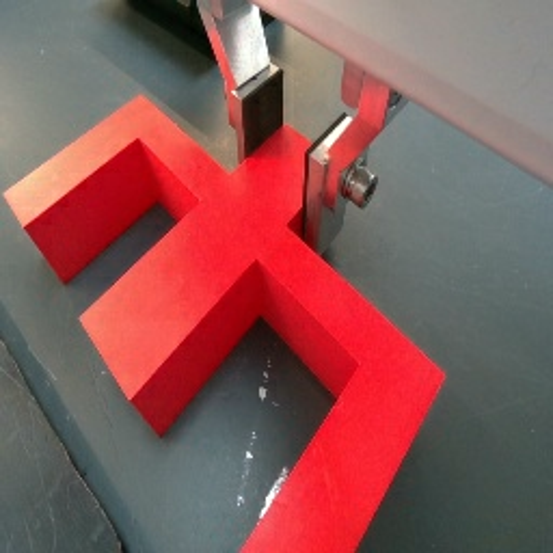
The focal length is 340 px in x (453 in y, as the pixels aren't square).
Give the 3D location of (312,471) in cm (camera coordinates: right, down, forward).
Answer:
(1.2, 4.1, 9.3)

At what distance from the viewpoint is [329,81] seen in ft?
0.69

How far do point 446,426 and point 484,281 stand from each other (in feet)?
0.18

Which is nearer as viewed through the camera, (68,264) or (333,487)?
(333,487)

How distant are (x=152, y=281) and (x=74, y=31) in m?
0.22

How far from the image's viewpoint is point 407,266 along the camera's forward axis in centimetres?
14.8

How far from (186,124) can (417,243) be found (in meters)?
0.14

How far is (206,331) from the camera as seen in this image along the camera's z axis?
0.364ft

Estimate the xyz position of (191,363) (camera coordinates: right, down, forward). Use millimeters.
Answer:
(-26, 22, 112)

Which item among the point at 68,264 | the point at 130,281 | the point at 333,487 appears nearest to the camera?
the point at 333,487

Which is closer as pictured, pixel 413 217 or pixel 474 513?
pixel 474 513

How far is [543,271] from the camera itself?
145mm

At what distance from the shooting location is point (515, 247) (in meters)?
0.15

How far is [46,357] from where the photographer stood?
0.14 m

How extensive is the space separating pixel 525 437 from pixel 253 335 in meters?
0.10

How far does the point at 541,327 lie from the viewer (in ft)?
0.44

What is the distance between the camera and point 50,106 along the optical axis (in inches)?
8.21

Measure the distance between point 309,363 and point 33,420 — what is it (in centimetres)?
10.0

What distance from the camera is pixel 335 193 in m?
0.12

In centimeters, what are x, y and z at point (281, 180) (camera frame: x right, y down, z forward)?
(0.5, -2.9, 13.4)

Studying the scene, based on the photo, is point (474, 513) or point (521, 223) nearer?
point (474, 513)

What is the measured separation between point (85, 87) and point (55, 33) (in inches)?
2.67

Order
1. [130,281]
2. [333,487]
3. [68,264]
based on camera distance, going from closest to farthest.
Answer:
[333,487]
[130,281]
[68,264]
